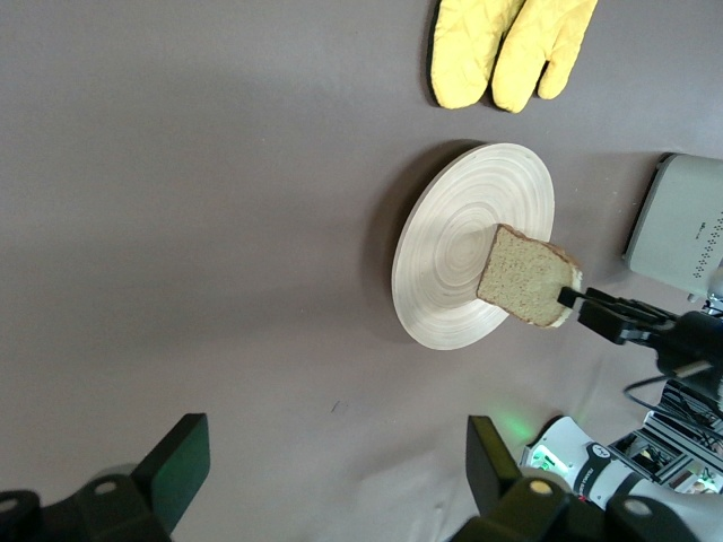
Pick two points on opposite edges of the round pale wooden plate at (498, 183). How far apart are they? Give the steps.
Physical size: about 28.9 cm
Edge pixels: (417, 340), (523, 147)
Size in pixels = sqrt((523 - 417)^2 + (340 - 147)^2) = 220 px
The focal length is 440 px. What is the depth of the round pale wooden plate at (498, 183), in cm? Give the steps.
Depth = focal length * physical size / size in pixels = 440 * 28.9 / 220 = 57.8 cm
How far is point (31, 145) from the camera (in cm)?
32.6
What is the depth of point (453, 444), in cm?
84.7
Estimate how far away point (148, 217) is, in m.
0.390
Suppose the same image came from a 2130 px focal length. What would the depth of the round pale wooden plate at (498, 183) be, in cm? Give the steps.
Depth = focal length * physical size / size in pixels = 2130 * 28.9 / 220 = 279.8 cm
